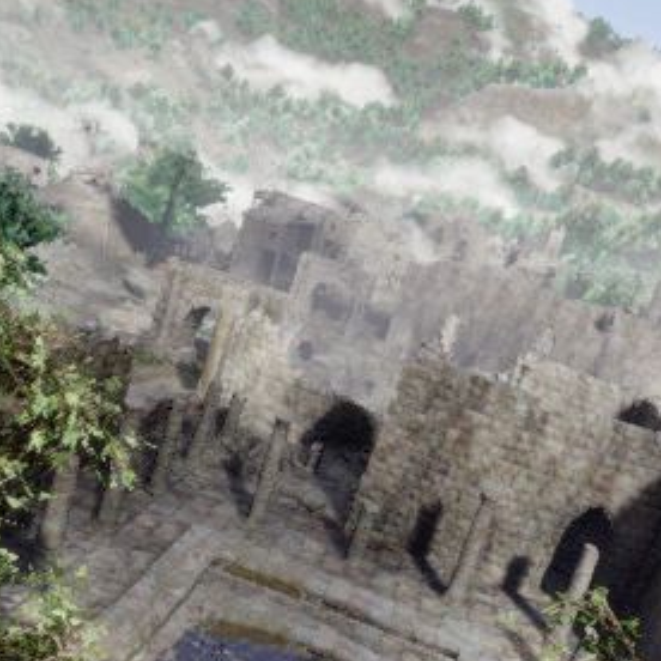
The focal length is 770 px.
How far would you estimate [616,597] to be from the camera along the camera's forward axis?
25.4 m

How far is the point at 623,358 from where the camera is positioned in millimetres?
70368

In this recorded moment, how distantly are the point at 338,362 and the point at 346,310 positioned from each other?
9.22 meters

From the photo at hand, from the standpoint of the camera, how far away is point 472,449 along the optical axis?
2601cm

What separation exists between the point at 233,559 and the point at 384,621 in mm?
4713

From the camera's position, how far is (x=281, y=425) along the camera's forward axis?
24.1 m

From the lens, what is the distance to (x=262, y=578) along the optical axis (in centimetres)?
2162

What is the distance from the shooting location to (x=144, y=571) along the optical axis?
2062cm

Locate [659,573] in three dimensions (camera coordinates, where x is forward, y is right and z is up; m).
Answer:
(24.03, 10.84, -8.01)

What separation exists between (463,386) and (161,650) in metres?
13.1

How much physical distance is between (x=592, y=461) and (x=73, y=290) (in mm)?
62993

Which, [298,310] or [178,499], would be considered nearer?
[178,499]

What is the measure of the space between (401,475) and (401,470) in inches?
7.0

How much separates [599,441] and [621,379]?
48.9 metres

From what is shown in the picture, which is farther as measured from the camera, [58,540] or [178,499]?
[178,499]

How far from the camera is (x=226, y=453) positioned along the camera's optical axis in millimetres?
31169

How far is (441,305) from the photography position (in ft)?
247

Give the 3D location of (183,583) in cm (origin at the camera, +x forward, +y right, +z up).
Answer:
(2001, -392, -678)

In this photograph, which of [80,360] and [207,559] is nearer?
[207,559]

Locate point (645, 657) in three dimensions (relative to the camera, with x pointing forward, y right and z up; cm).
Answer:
(2249, 981, -1019)

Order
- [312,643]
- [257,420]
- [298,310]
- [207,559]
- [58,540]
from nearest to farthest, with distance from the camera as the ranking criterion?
[58,540]
[312,643]
[207,559]
[257,420]
[298,310]

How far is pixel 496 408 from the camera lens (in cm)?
2574

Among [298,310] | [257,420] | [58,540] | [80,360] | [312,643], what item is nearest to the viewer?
[58,540]
